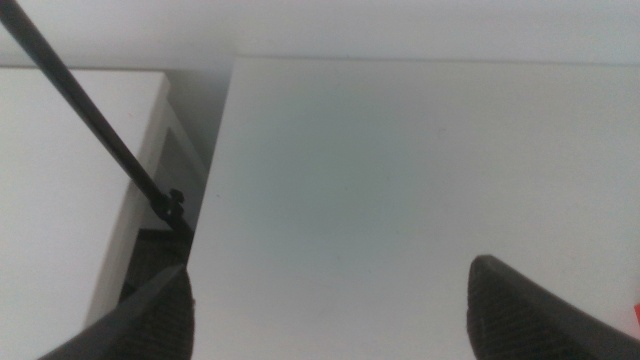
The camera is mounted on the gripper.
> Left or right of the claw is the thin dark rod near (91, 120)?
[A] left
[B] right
[A] left
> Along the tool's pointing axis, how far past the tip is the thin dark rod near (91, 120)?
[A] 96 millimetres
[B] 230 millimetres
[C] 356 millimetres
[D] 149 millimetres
[C] 356 millimetres
